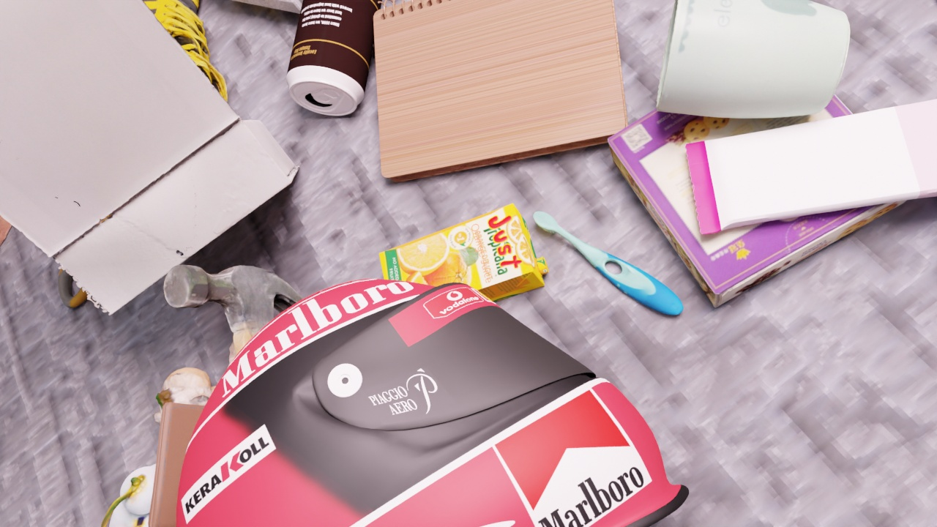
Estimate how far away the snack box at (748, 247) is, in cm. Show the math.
Opposite edges: (653, 221), (849, 110)
Physical size ~ 16.1 cm
Size in pixels = sqrt((849 - 653)**2 + (221 - 110)**2) = 225 px
Focal length ~ 670 px
Distance from the camera = focal length * physical size / size in pixels = 670 * 16.1 / 225 = 47.9 cm
